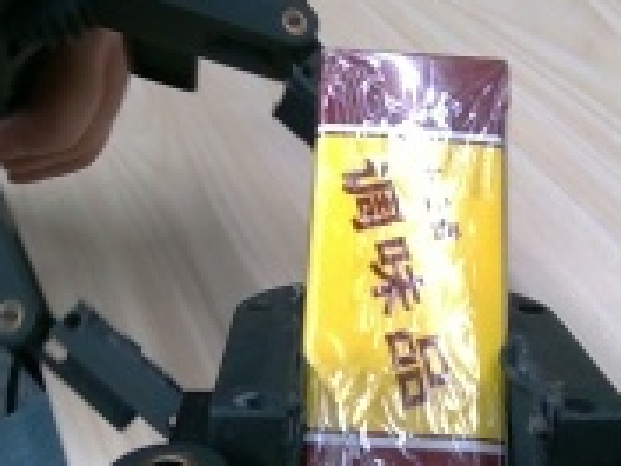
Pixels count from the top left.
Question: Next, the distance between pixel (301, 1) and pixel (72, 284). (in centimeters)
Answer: About 16.0 centimeters.

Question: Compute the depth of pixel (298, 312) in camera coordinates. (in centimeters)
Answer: Looks like 9.9 centimeters.

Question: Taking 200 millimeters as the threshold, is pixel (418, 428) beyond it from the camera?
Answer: no

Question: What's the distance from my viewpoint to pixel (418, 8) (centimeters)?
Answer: That's 36.0 centimeters.

